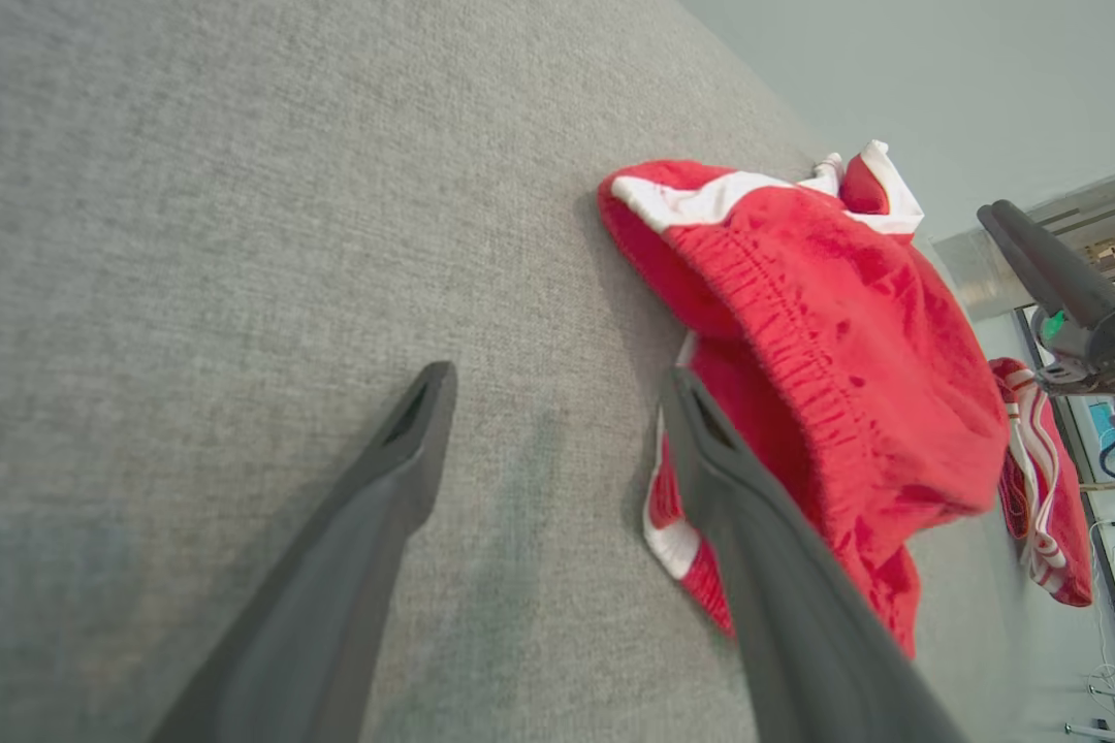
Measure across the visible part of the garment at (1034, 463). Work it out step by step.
True size ≈ 18.2 cm
Endpoints: (1014, 359), (1061, 602)
Size in pixels = √((1061 - 1014)² + (602 - 359)²) = 248 px
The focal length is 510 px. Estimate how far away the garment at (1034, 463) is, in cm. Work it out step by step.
Depth = focal length · true size / size in pixels = 510 · 18.2 / 248 = 37.4 cm
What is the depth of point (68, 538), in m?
0.07
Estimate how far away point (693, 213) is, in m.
0.14
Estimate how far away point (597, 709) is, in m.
0.11
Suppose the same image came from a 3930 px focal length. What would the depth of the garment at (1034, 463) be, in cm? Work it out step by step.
Depth = focal length · true size / size in pixels = 3930 · 18.2 / 248 = 288.4 cm
